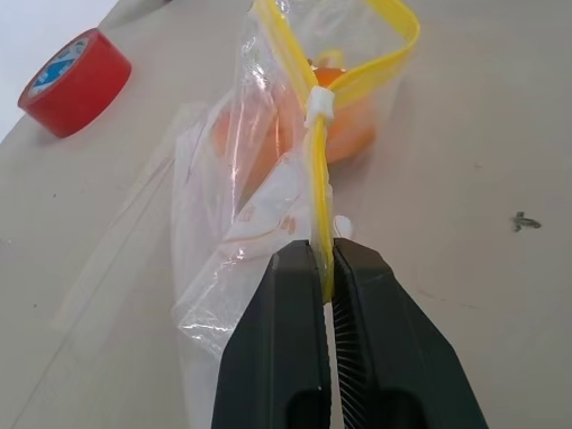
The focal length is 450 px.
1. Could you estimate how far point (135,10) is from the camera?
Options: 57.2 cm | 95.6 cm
57.2 cm
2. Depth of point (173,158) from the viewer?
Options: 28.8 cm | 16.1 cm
28.8 cm
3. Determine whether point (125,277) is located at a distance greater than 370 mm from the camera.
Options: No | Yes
No
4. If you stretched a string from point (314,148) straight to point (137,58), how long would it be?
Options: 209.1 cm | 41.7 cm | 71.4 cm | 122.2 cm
41.7 cm
